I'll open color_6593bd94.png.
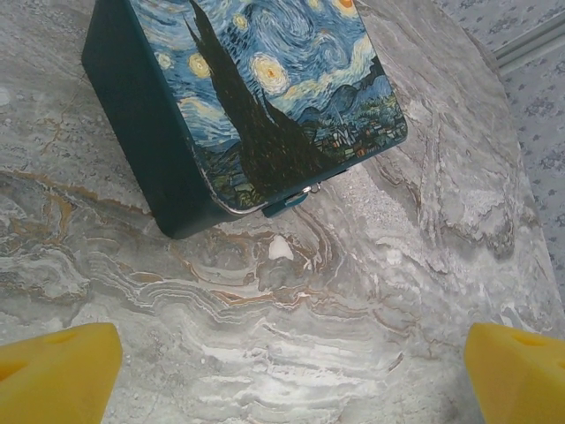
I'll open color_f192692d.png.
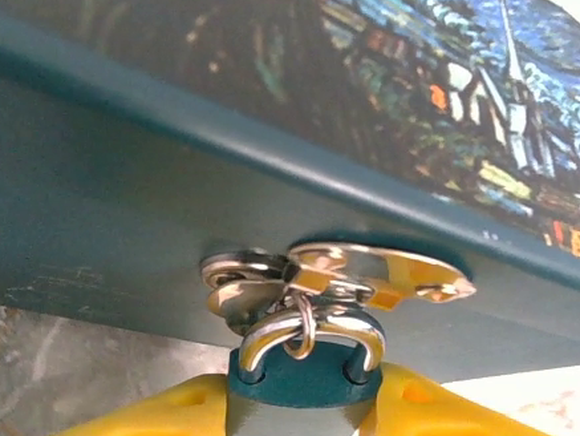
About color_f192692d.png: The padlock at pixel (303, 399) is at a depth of 3 in.
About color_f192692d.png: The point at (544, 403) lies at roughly 8 in from the camera.
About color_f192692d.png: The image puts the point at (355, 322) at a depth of 3 in.
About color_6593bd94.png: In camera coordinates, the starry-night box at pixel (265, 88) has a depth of 7 in.
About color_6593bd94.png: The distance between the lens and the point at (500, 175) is 22 in.
